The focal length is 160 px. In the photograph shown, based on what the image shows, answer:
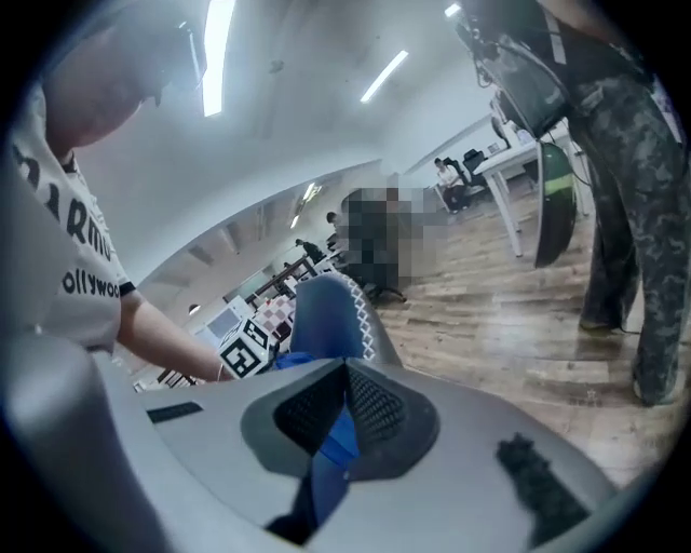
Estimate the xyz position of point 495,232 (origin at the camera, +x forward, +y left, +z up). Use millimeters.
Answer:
(1481, -1708, 516)

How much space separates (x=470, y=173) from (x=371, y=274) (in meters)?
3.34

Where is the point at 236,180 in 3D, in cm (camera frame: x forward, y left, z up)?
(211.5, 181.2, 156.4)

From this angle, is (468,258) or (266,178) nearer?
(468,258)

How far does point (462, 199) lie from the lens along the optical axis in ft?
9.81

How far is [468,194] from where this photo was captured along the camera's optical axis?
3014 millimetres

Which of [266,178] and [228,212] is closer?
[228,212]

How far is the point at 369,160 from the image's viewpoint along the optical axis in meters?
3.61

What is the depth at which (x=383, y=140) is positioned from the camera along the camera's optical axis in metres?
3.60

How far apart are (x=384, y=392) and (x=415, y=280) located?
1931 millimetres

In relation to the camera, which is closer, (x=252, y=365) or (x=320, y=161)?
(x=252, y=365)

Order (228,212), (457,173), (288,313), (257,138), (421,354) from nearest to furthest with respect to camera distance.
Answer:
1. (421,354)
2. (288,313)
3. (228,212)
4. (257,138)
5. (457,173)

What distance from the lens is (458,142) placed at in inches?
101.53

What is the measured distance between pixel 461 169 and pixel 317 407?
461.5cm

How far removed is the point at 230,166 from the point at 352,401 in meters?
3.40

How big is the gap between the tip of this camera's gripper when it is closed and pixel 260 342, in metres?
0.21

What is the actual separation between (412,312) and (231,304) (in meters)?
1.66

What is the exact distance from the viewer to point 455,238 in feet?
6.87

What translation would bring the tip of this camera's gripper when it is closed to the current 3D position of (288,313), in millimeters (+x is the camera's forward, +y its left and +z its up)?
(1250, 514, -270)

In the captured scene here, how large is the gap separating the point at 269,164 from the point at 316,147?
1.19 metres

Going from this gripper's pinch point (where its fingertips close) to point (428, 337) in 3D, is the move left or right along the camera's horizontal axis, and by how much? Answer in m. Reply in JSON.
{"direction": "right", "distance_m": 0.559}

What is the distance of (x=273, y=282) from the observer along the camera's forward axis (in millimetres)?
2285

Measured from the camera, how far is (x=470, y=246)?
5.329 ft

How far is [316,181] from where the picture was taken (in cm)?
299.9

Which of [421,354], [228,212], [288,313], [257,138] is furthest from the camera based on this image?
[257,138]

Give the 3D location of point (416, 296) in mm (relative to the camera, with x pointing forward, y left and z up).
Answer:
(1554, -680, -196)

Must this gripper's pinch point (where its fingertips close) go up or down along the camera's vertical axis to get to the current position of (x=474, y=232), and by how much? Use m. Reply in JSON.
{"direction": "up", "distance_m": 0.648}
